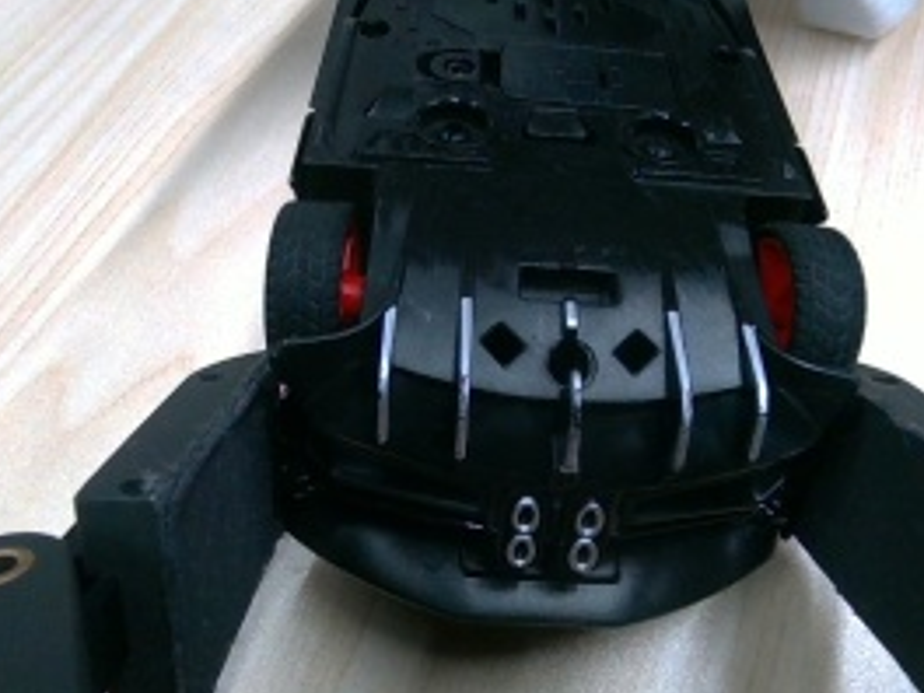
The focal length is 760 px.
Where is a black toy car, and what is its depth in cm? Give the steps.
Position in the image: (565, 306)
Endpoints: (267, 278), (859, 278)
Apparent size = 859 − 267 = 592 px
Physical size ≈ 6.1 cm
Depth = focal length × physical size ÷ apparent size = 760 × 6.1 ÷ 592 = 7.8 cm
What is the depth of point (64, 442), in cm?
12.5
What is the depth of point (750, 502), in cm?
8.3
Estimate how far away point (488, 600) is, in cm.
7.9
